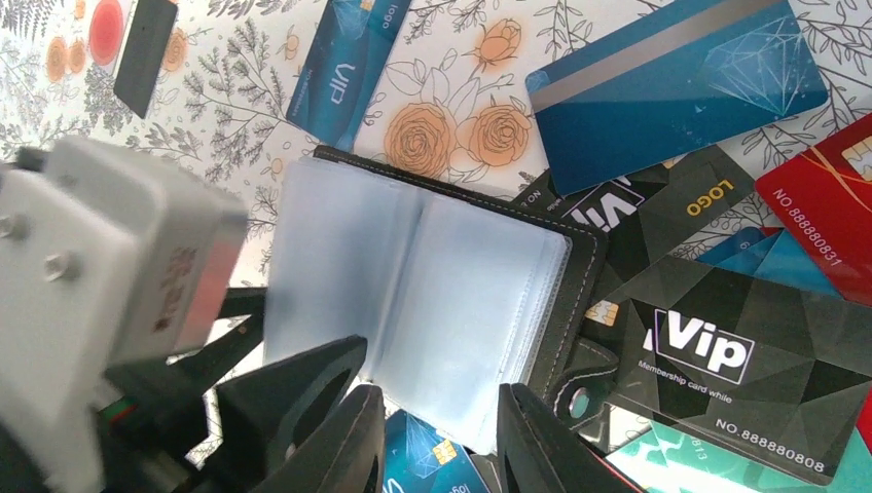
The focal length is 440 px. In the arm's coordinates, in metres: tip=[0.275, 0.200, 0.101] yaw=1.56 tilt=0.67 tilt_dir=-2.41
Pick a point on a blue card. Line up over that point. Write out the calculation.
Blue card: pixel (703, 72)
Where the gripper would land: (556, 343)
Gap right in the image ≈ 0.052 m
Gap up in the image ≈ 0.096 m
Image right, in the arm's axes = (cos(yaw), sin(yaw)) = (cos(1.56), sin(1.56)) = (0.011, 1.000)
Image up, in the arm's axes = (-sin(yaw), cos(yaw)) = (-1.000, 0.011)
Move = gap right * image right + gap up * image up = 0.052 * (0.011, 1.000) + 0.096 * (-1.000, 0.011) = (-0.095, 0.053) m
Goal = tip + move = (0.275, 0.200) + (-0.095, 0.053) = (0.180, 0.253) m
Length of the move = sqrt((-0.095)^2 + 0.053^2) = 0.109 m
Lined up before the move (within 0.02 m)? 0.109 >= 0.02, so no
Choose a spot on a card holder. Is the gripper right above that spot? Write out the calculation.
Card holder: pixel (419, 267)
Where the gripper would land: (556, 343)
Gap right in the image ≈ -0.059 m
Gap up in the image ≈ 0.029 m
Image right, in the arm's axes = (cos(yaw), sin(yaw)) = (cos(1.56), sin(1.56)) = (0.011, 1.000)
Image up, in the arm's axes = (-sin(yaw), cos(yaw)) = (-1.000, 0.011)
Move = gap right * image right + gap up * image up = -0.059 * (0.011, 1.000) + 0.029 * (-1.000, 0.011) = (-0.030, -0.059) m
Goal = tip + move = (0.275, 0.200) + (-0.030, -0.059) = (0.245, 0.141) m
Length of the move = sqrt((-0.030)^2 + (-0.059)^2) = 0.066 m
Lined up (within 0.02 m)? 0.066 >= 0.02, so no
